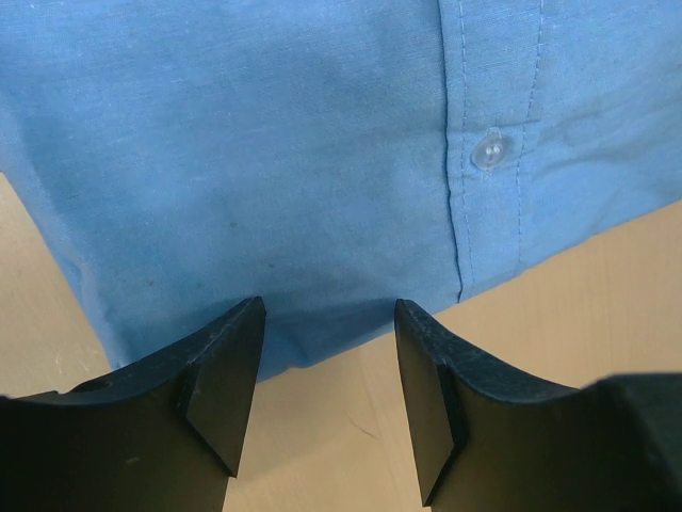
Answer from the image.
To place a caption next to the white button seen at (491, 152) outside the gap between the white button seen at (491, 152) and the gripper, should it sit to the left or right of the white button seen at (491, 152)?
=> Right.
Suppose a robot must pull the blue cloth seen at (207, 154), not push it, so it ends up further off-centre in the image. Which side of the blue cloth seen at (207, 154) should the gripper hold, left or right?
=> Left.
